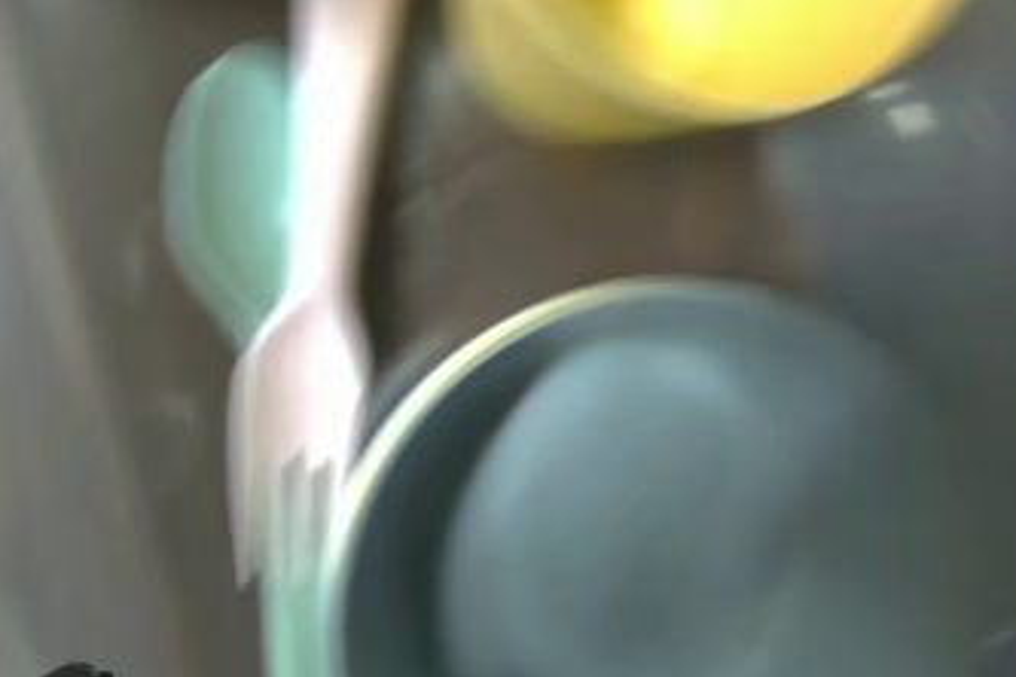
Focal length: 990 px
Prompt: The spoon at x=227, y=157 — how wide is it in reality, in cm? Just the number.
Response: 2.6

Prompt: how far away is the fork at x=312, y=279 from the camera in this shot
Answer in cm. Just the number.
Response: 20.9

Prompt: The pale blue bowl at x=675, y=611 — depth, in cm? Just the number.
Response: 20.9

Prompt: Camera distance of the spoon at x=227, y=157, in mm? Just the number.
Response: 212

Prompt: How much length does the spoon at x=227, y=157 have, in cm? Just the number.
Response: 5.8

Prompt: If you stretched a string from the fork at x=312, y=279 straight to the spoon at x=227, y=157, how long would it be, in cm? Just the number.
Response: 3.3

